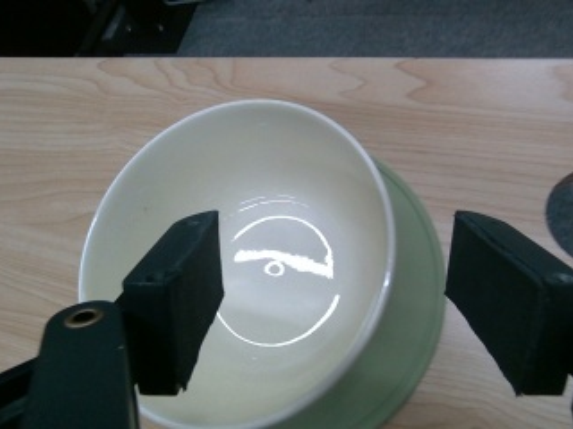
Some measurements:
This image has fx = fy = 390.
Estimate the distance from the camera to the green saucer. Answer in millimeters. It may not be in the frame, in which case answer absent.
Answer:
Around 173 millimetres
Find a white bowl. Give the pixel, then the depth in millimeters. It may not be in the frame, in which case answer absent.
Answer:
(249, 288), 198 millimetres
